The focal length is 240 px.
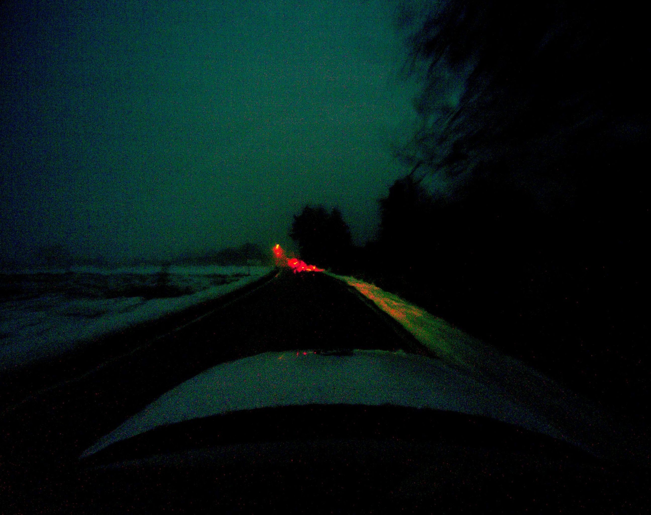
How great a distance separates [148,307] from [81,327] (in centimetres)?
213

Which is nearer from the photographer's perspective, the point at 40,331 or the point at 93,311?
the point at 40,331

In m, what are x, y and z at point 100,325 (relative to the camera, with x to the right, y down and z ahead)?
(-5.09, 1.51, 5.41)

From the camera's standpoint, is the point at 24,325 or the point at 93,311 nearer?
the point at 24,325

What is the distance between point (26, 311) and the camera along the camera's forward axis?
6968mm

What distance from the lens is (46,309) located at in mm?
7212

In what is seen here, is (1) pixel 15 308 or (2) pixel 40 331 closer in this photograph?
(2) pixel 40 331

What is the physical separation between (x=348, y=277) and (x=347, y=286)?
5.44 metres

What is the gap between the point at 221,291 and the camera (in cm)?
1171

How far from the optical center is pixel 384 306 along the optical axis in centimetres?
753

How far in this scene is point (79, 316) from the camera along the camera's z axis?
21.0 feet

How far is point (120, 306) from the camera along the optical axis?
7552 mm

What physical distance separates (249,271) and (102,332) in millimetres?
18579

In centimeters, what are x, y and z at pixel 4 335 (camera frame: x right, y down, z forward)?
(-615, 149, 460)

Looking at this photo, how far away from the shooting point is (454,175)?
3.51m

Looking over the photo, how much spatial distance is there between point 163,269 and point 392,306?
9.22 meters

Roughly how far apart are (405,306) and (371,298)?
183 cm

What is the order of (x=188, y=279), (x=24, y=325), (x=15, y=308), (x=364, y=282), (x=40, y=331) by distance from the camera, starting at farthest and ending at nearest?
1. (x=188, y=279)
2. (x=364, y=282)
3. (x=15, y=308)
4. (x=24, y=325)
5. (x=40, y=331)

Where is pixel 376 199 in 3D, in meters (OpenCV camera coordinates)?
(2.62, -3.14, 13.76)

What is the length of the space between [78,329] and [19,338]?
2.64 feet

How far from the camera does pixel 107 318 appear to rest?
6319 millimetres

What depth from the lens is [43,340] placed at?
14.9 ft

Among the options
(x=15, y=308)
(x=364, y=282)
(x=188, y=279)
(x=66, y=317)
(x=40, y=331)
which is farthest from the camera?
(x=188, y=279)
